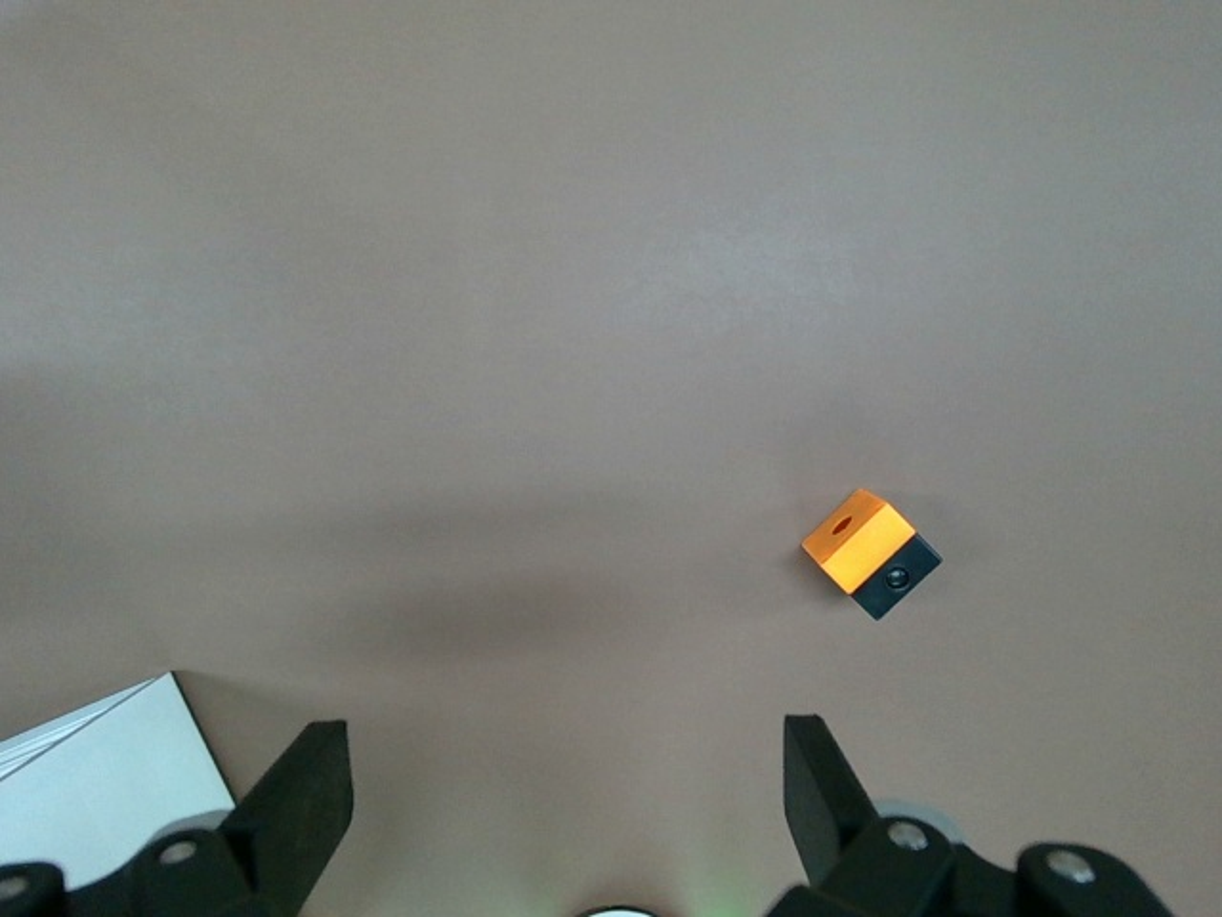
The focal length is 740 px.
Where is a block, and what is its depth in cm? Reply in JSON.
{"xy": [871, 553], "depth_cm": 57.0}
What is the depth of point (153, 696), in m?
0.651
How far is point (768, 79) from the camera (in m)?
0.595
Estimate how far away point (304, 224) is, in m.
0.625
